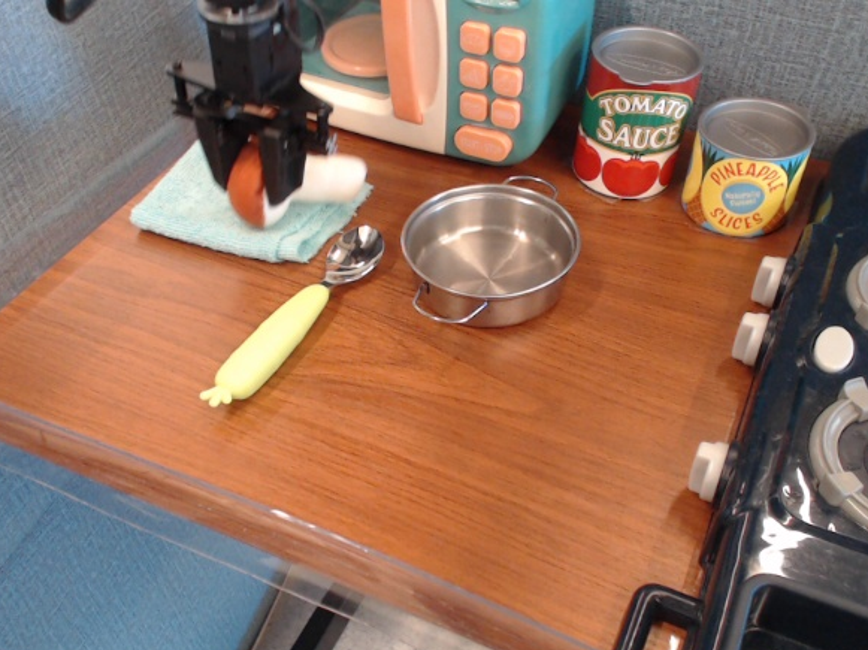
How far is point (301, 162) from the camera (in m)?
0.52
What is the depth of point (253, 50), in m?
0.47
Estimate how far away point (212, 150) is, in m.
0.52
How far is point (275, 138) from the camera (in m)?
0.49
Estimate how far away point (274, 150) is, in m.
0.49
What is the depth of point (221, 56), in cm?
47.5
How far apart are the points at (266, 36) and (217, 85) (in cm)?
4.0
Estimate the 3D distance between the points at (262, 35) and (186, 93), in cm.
7.3
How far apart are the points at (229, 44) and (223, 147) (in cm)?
6.8
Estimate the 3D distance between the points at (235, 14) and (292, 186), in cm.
10.6
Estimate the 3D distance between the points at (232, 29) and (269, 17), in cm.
2.0
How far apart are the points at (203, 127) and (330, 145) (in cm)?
7.4
